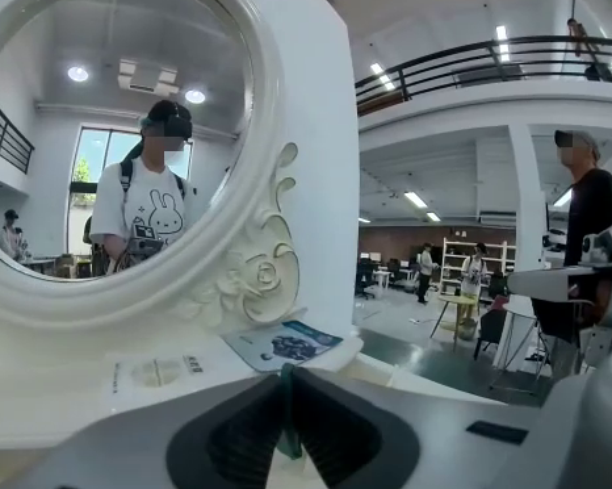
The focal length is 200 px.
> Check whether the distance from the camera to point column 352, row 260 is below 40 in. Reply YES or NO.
YES
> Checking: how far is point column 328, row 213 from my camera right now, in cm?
roughly 50.6 cm
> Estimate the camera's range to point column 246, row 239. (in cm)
roughly 27.8 cm
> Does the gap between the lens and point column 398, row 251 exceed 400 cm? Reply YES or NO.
YES
